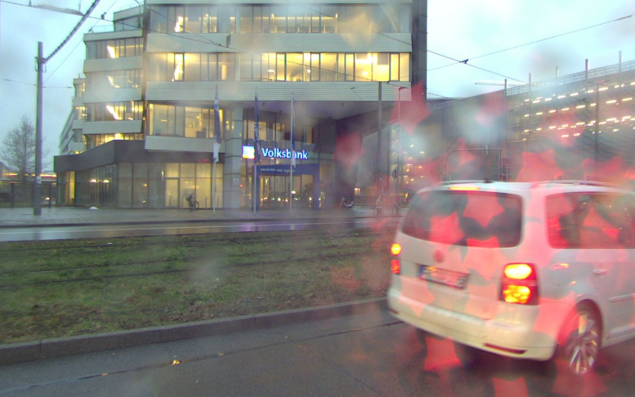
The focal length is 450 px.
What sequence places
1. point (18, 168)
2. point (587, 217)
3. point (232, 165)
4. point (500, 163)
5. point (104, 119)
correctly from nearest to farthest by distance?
point (587, 217) → point (232, 165) → point (500, 163) → point (104, 119) → point (18, 168)

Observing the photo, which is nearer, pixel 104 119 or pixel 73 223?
pixel 73 223

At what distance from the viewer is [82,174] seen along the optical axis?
162 ft

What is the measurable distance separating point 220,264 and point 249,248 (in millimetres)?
2333

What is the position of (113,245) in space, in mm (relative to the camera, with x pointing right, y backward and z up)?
(-5014, -10883, -1113)

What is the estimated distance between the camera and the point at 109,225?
16.4 meters

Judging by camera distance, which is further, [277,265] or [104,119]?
[104,119]

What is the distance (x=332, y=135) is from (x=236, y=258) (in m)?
36.1

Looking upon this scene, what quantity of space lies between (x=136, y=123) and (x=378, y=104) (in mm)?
33402

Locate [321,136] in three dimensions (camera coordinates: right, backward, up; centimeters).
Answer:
(36, -4544, 604)

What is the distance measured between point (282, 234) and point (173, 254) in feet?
18.0

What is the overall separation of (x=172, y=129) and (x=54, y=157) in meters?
25.9

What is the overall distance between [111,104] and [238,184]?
2665 cm

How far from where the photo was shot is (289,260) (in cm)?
871

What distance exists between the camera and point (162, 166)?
37668 mm

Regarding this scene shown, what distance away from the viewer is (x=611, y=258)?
3981mm

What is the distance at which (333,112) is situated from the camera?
4121cm

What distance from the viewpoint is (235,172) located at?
35.8m

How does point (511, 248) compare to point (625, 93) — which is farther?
point (625, 93)

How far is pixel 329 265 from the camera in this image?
817 cm

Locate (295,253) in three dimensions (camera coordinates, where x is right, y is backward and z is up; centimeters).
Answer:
(-48, -974, -116)

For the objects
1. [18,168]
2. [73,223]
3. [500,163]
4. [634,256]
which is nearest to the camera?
[634,256]

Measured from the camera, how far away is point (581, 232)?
12.3 ft
